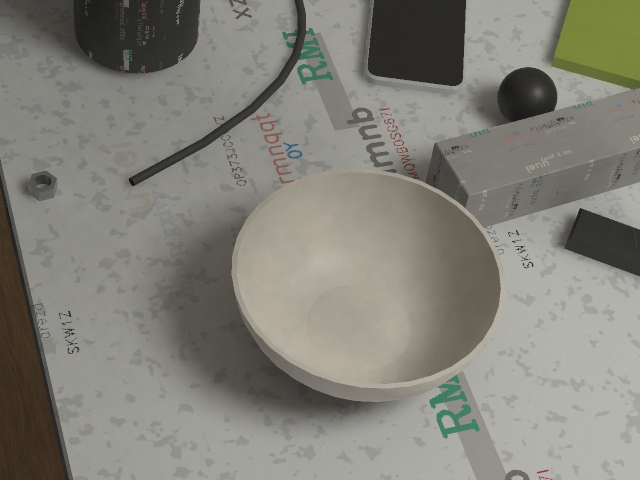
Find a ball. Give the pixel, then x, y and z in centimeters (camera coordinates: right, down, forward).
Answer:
[526,94], at (13.5, -9.5, 99.3)

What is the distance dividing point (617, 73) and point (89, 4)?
0.364 meters

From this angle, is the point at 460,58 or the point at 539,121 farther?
the point at 460,58

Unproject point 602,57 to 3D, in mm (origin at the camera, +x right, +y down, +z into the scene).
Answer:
(197, -127, 1060)

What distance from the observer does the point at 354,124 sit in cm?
101.0

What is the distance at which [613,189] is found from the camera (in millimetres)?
994

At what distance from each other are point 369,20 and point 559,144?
0.594 ft

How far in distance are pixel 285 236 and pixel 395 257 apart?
0.230 feet

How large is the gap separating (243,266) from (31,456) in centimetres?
110.5

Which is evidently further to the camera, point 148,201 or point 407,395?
point 148,201

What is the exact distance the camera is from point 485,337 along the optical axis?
33.07 inches

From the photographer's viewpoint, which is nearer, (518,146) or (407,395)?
(407,395)

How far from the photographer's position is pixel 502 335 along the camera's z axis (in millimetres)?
913

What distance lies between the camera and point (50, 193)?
941 mm

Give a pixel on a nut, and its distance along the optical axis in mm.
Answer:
[39,180], 948 mm

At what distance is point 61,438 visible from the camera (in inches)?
33.10

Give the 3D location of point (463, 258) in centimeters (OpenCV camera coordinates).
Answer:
(8.5, 1.1, 90.4)

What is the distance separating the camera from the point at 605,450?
86.9 centimetres

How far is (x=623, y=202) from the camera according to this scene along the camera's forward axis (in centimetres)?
98.9
